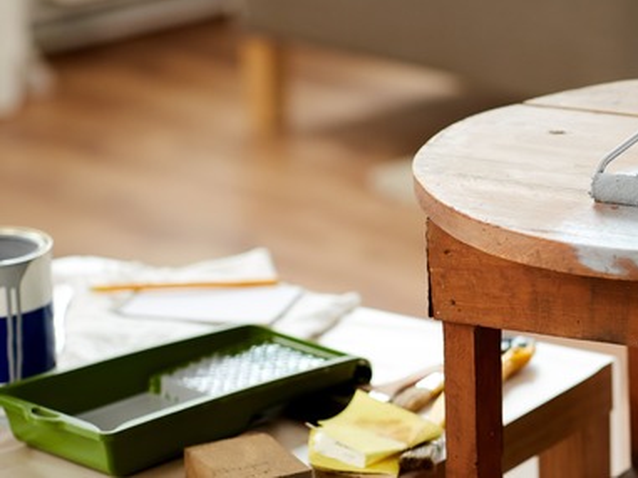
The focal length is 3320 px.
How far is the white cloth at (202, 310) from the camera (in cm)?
321.1
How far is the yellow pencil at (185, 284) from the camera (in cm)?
329.1
